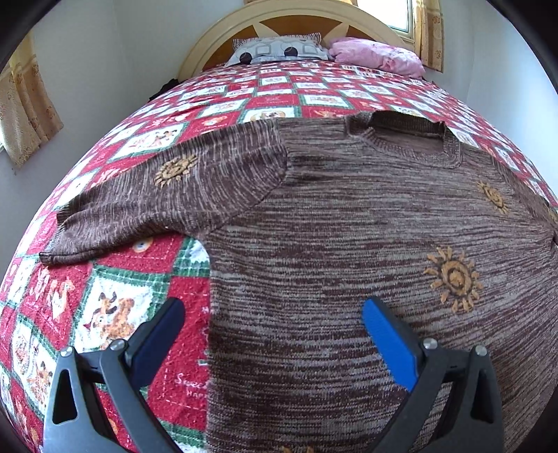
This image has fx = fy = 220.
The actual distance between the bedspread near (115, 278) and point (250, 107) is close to 326 mm.
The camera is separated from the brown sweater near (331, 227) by 144 mm.
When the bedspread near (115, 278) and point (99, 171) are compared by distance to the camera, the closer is the bedspread near (115, 278).
